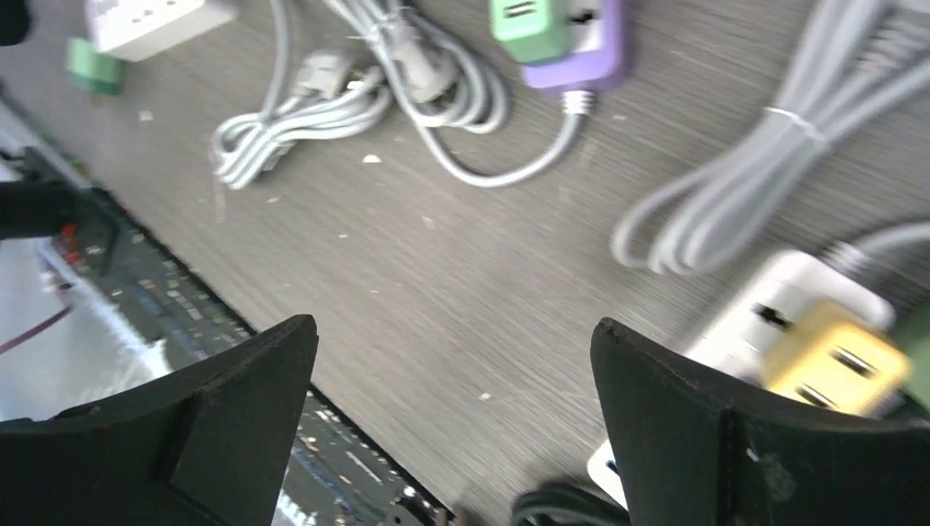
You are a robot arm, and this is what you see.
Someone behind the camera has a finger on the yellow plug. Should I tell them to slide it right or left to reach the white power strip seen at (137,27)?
Left.
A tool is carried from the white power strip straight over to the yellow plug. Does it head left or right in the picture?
Right.
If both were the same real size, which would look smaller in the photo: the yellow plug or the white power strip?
The white power strip.
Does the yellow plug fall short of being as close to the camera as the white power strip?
No.
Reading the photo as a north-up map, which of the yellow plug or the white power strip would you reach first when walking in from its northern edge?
The white power strip.
